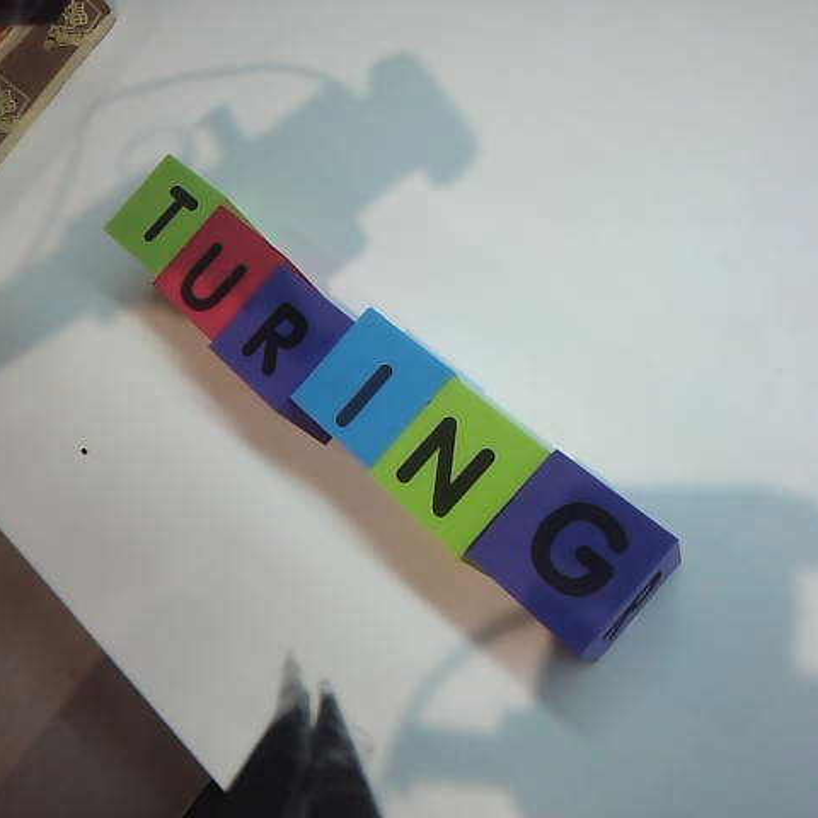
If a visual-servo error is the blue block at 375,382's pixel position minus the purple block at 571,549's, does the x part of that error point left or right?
Left
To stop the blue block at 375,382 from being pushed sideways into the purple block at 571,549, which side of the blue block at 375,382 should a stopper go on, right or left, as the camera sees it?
Right
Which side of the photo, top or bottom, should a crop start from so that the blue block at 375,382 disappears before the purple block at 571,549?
Top
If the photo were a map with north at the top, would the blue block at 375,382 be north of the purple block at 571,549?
Yes
